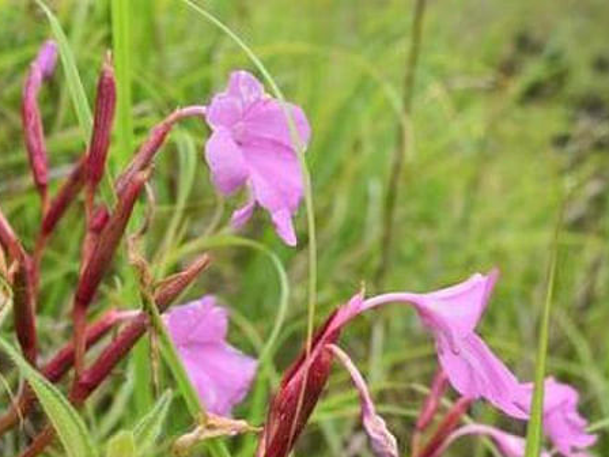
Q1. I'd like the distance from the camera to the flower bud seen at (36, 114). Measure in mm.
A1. Close to 478 millimetres.

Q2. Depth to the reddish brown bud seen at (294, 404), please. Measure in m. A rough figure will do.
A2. Depth: 0.42 metres.

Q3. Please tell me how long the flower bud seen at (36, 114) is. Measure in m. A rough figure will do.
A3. 0.03 metres, roughly.

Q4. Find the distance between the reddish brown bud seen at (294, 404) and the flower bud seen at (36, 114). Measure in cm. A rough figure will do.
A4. I get 10 centimetres.

